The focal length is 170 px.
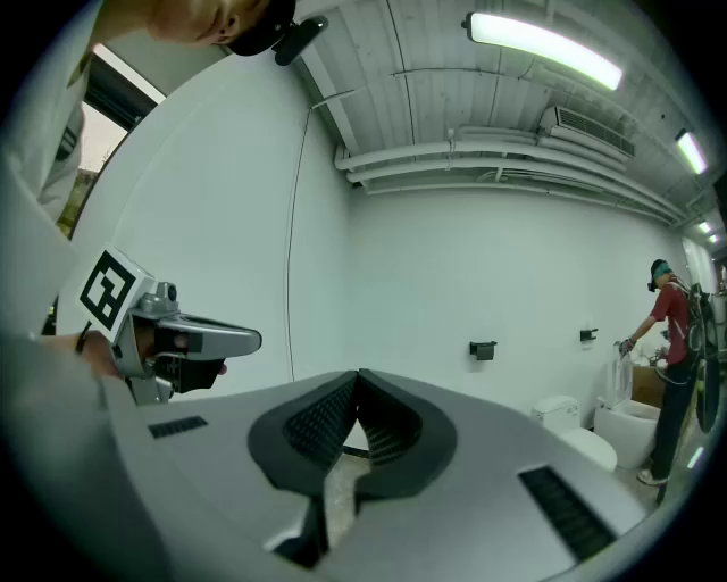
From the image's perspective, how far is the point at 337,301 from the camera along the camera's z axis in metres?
1.367

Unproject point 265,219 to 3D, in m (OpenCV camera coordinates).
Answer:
(-0.452, -0.314, 0.707)

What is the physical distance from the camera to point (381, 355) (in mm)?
1305

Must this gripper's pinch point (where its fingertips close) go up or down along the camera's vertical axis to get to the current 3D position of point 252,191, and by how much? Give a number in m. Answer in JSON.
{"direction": "up", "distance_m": 0.477}

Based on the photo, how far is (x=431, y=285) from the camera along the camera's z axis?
1300 millimetres

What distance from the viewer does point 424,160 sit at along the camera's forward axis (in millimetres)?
1186

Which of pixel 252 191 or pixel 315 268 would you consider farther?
pixel 315 268

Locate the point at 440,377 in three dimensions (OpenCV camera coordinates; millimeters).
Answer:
(591, 689, 1141)

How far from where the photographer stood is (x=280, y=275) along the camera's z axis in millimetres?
805

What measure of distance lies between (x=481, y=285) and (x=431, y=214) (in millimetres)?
756

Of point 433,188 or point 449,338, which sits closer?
point 449,338

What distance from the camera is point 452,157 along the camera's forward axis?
1.116 meters

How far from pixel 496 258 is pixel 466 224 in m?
0.390

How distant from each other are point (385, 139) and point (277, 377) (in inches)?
80.25

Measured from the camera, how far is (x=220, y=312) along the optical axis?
51.1cm

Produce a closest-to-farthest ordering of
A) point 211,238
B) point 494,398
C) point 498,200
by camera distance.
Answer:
point 211,238, point 494,398, point 498,200

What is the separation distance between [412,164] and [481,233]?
0.820m

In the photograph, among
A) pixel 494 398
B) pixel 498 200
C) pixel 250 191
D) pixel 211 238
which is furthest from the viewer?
pixel 498 200

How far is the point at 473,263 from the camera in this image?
4.042 feet

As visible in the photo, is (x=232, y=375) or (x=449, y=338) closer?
(x=232, y=375)

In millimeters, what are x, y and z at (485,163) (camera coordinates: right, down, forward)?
(1013, -1017, 1035)

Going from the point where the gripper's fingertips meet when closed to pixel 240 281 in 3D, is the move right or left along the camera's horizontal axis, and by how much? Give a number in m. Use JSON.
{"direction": "left", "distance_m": 0.476}

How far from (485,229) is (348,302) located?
4.487 feet

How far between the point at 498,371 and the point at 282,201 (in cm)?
182.5

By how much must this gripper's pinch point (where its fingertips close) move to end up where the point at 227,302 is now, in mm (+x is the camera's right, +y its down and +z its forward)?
(-492, 6, 432)

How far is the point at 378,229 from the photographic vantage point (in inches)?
60.41

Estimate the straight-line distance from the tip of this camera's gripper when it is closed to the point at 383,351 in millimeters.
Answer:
1299
